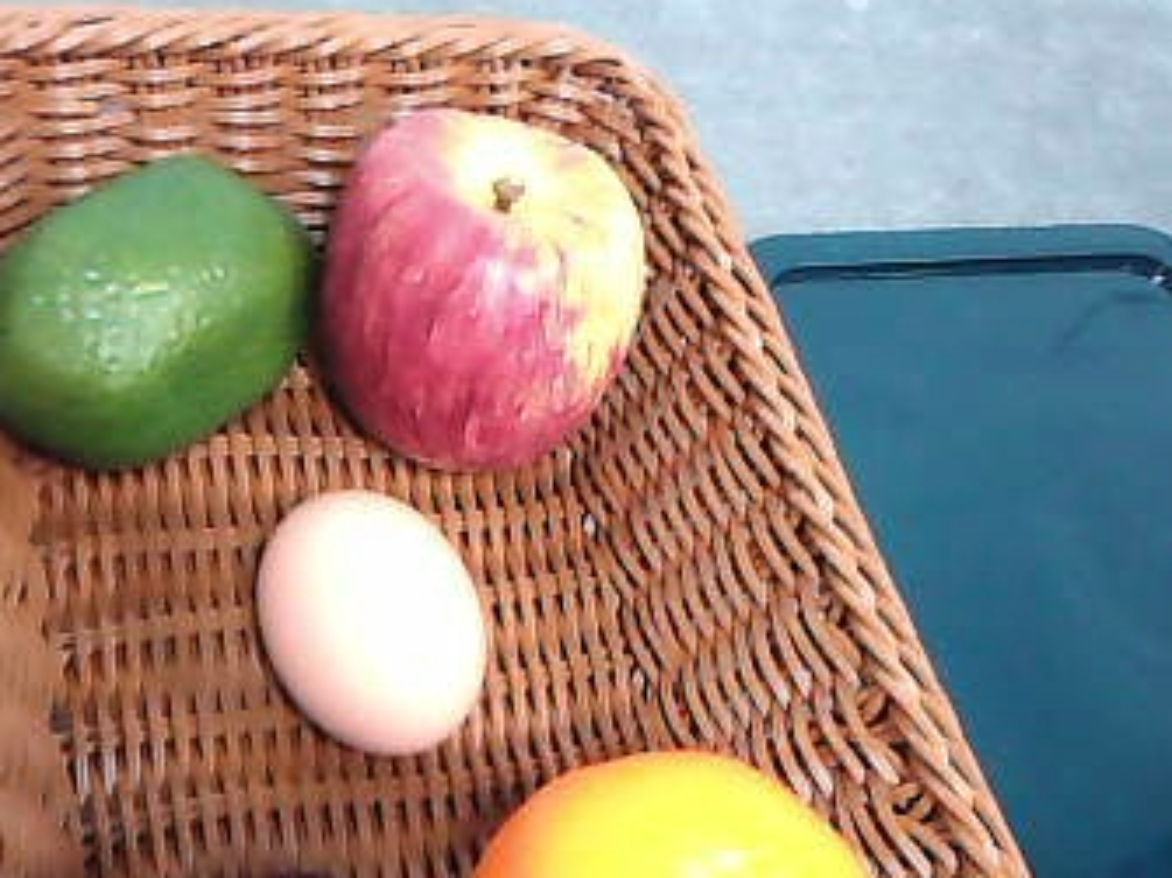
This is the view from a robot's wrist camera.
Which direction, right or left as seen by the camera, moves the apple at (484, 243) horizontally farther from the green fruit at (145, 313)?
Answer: right
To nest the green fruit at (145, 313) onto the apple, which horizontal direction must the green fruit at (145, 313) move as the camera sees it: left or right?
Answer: right
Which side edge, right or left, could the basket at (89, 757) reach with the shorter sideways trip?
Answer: left
